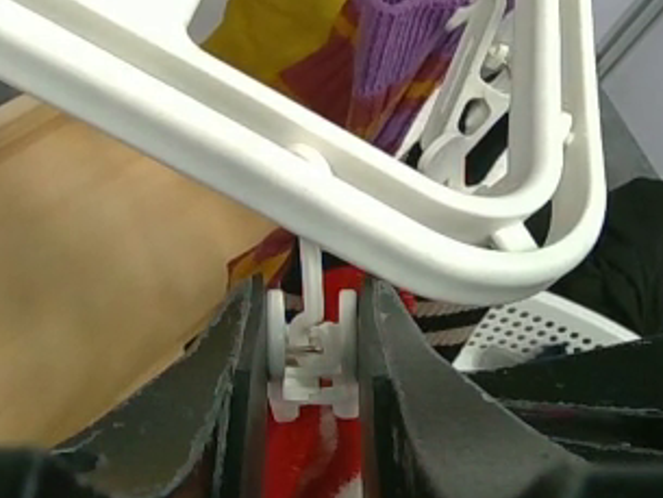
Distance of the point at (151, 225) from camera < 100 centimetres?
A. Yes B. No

A.

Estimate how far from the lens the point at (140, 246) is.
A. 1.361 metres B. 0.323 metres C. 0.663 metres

C.

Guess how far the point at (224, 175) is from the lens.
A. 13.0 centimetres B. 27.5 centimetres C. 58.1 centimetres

A.

